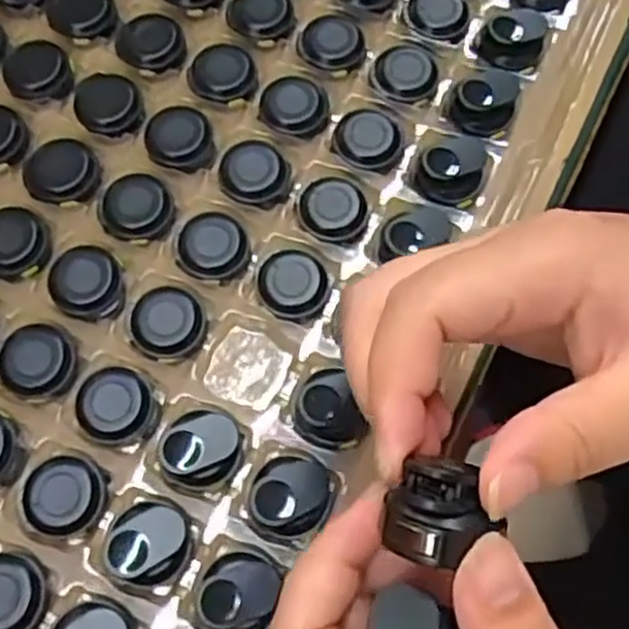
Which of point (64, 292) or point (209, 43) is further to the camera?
point (209, 43)

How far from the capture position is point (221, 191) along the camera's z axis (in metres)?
0.321

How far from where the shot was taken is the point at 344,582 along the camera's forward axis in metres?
0.194

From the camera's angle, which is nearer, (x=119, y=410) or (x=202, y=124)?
(x=119, y=410)

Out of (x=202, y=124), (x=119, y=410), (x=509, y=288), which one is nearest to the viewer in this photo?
(x=509, y=288)

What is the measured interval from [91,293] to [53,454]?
6.3 centimetres

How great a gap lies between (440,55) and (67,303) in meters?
0.199

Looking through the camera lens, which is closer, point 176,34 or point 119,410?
point 119,410

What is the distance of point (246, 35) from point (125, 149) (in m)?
0.079

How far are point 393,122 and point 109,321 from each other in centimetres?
14.8

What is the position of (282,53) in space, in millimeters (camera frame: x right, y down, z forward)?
(-15, -119, 347)

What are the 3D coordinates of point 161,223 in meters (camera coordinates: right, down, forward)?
(-0.063, -0.038, 0.315)

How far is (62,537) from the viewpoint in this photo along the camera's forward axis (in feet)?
0.913

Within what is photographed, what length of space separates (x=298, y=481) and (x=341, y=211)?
0.361ft

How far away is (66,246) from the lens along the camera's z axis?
0.312 m

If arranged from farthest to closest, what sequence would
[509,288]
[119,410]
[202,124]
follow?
[202,124] → [119,410] → [509,288]

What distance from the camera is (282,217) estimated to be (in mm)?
321

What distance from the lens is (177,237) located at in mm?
315

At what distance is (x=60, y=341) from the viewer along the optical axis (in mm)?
296

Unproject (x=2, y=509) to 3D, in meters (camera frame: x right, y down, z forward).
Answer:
(-0.112, 0.070, 0.276)

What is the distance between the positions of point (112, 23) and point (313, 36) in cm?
9.3

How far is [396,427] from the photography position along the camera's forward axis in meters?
0.185

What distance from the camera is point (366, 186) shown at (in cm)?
32.8
